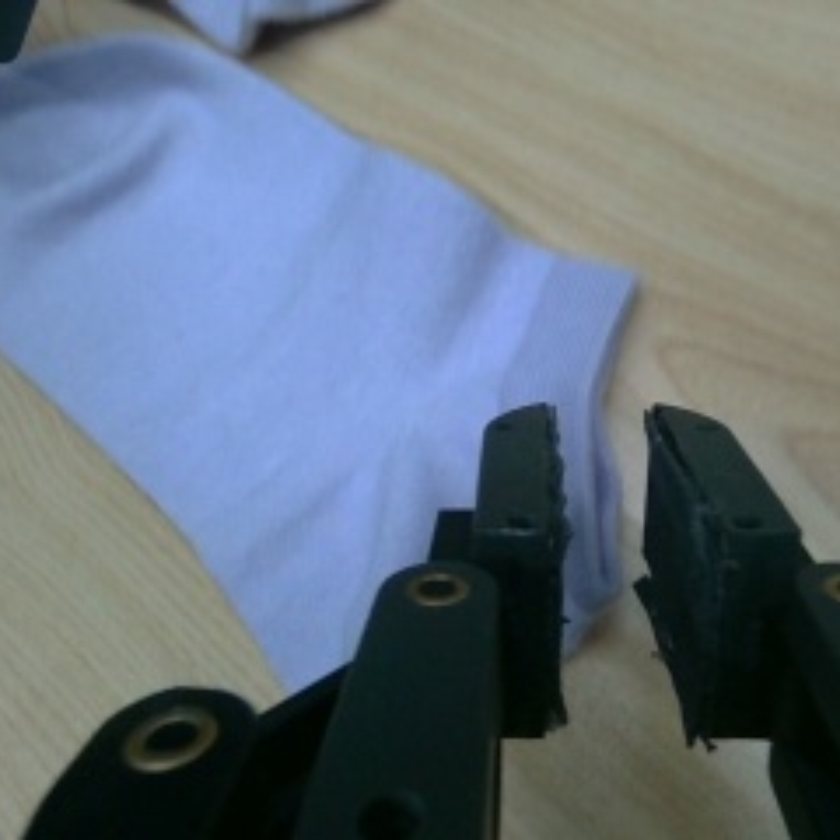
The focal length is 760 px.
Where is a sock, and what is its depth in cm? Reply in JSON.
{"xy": [264, 302], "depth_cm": 15.6}
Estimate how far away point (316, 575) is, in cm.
11.1
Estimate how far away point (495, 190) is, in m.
0.163
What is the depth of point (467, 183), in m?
0.165
